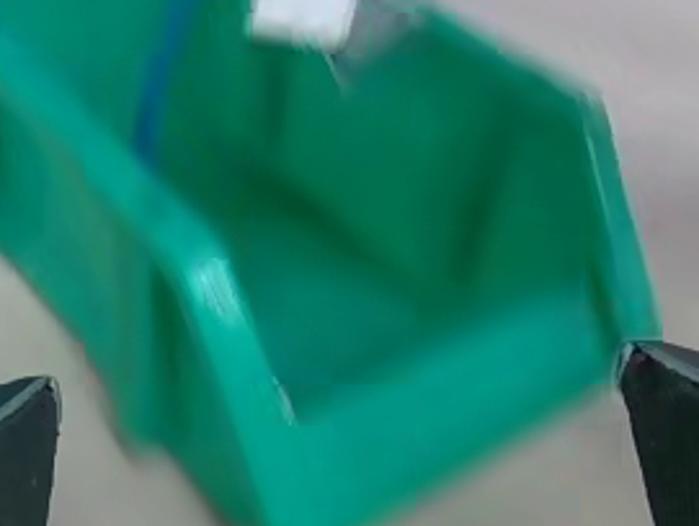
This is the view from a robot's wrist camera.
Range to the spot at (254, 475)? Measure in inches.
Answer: Roughly 7.3 in.
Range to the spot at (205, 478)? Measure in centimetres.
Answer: Roughly 21.1 cm.
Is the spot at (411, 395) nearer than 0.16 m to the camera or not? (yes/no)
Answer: No.
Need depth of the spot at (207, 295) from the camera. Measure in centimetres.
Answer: Roughly 18.2 cm.
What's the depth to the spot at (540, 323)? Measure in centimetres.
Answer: Roughly 23.4 cm.
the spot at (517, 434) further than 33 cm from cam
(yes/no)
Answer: No.
